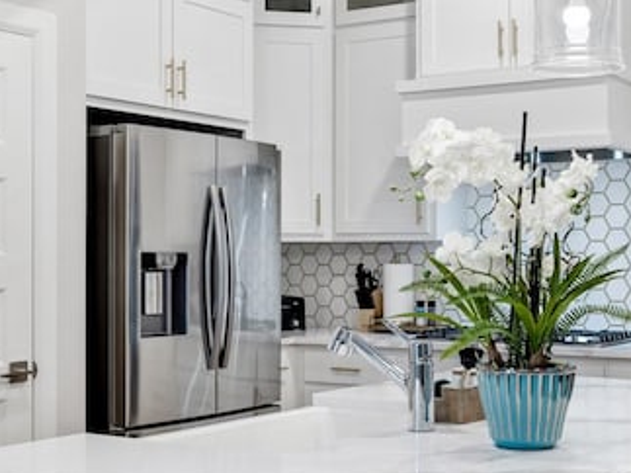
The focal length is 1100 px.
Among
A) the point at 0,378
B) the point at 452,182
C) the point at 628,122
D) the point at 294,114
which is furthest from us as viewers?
the point at 294,114

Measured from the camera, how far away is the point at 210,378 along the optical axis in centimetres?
415

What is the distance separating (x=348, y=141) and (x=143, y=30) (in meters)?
1.23

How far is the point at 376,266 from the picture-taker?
212 inches

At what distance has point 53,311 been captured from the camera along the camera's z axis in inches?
144

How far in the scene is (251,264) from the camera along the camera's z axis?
14.2 ft

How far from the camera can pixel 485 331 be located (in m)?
2.05

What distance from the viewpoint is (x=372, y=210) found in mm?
5035

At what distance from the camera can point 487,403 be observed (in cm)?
208

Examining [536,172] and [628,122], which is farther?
[628,122]

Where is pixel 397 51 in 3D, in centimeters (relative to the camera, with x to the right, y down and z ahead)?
(37, -83, 497)

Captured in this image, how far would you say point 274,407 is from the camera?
14.7ft

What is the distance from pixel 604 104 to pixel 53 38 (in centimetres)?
202

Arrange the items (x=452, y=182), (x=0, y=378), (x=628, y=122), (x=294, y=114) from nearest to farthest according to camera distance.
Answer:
(x=452, y=182), (x=0, y=378), (x=628, y=122), (x=294, y=114)

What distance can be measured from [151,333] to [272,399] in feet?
2.46

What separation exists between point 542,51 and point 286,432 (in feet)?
3.72

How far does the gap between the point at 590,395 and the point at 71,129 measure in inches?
76.1

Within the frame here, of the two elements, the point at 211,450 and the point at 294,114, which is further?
the point at 294,114

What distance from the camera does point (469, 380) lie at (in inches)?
98.7

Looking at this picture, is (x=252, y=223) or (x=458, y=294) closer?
(x=458, y=294)

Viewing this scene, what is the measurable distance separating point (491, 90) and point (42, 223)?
1.92 meters

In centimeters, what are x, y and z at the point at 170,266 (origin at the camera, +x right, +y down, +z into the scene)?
(-51, 11, 400)

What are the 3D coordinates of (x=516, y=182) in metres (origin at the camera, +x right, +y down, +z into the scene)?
(0.38, -0.10, 2.07)
